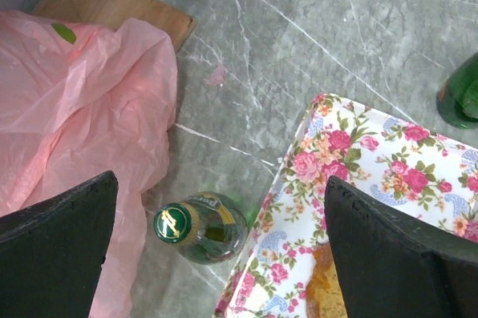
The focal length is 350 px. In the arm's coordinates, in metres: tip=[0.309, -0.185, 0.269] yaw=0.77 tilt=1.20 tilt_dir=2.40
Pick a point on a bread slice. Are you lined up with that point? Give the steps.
Bread slice: pixel (326, 312)
Where the gripper would land if lowered straight down: (263, 223)
Error right in the image ~ 0.062 m
Error up in the image ~ -0.087 m
Image right, in the arm's axes = (cos(yaw), sin(yaw)) = (cos(0.77), sin(0.77)) = (0.718, 0.696)
Image up, in the arm's axes = (-sin(yaw), cos(yaw)) = (-0.696, 0.718)
Move = error right * image right + error up * image up = 0.062 * (0.718, 0.696) + (-0.087) * (-0.696, 0.718) = (0.105, -0.019) m
New position = tip + move = (0.309, -0.185) + (0.105, -0.019) = (0.414, -0.204) m
Distance to move = sqrt(0.105**2 + (-0.019)**2) = 0.107 m
Lined up (within 0.02 m)? 0.107 >= 0.02, so no
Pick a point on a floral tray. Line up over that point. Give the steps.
Floral tray: pixel (427, 175)
Where the gripper would land if lowered straight down: (263, 223)
Error right in the image ~ 0.182 m
Error up in the image ~ 0.052 m
Image right, in the arm's axes = (cos(yaw), sin(yaw)) = (cos(0.77), sin(0.77)) = (0.718, 0.696)
Image up, in the arm's axes = (-sin(yaw), cos(yaw)) = (-0.696, 0.718)
Move = error right * image right + error up * image up = 0.182 * (0.718, 0.696) + 0.052 * (-0.696, 0.718) = (0.094, 0.164) m
New position = tip + move = (0.309, -0.185) + (0.094, 0.164) = (0.403, -0.021) m
Distance to move = sqrt(0.094**2 + 0.164**2) = 0.189 m
Lined up to begin with (within 0.02 m)? 0.189 >= 0.02, so no
